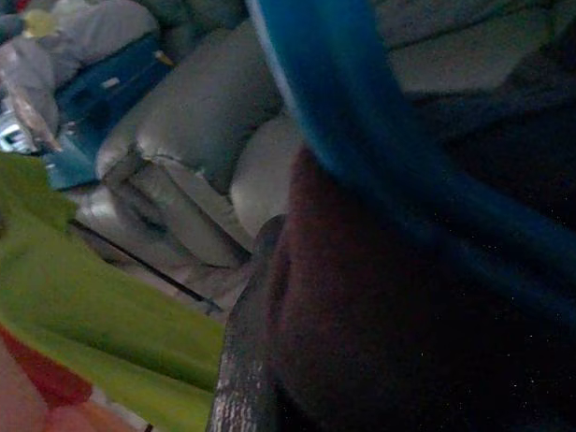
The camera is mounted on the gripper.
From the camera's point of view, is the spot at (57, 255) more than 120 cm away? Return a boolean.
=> False
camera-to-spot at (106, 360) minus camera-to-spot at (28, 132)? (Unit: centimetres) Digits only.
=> -56.0
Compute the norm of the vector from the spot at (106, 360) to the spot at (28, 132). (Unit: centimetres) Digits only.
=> 82.9
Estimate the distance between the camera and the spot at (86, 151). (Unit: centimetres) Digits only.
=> 99.1
